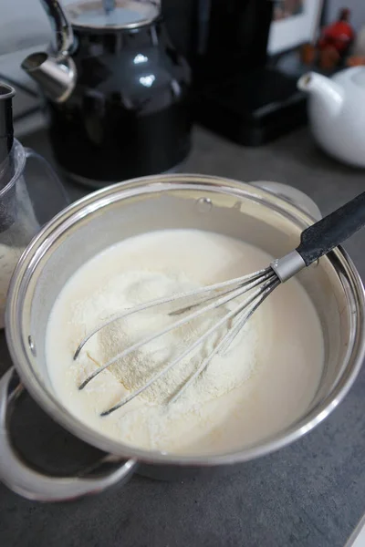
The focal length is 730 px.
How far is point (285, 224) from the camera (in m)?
0.539
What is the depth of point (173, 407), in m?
0.467
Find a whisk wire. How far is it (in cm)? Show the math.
Pixel: (172, 298)
Endpoints: (74, 355), (269, 267)
Apparent size = sqrt((269 - 74)^2 + (355 - 267)^2) = 214 px
Actual size ≈ 14.3 cm
Distance = focal length * actual size / apparent size = 730 * 14.3 / 214 = 48.8 cm
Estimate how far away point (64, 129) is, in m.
0.604
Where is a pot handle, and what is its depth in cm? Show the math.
Pixel: (291, 196)
Endpoints: (255, 180), (321, 213)
Apparent size = sqrt((321 - 255)^2 + (213 - 180)^2) = 74 px
Actual size ≈ 5.7 cm
Distance = focal length * actual size / apparent size = 730 * 5.7 / 74 = 56.2 cm
